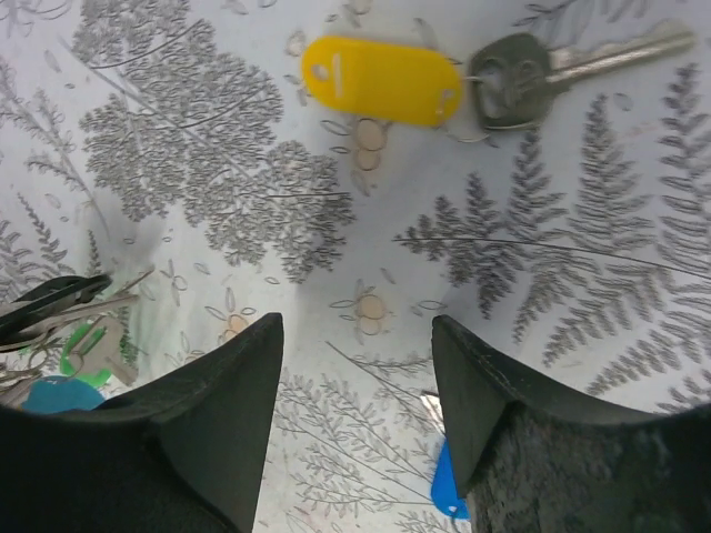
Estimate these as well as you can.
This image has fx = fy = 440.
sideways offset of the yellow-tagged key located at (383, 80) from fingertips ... Right: 7 millimeters.
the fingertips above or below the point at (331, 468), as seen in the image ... Above.
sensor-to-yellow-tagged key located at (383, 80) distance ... 121 millimeters.
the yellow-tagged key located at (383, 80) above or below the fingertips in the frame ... Above.
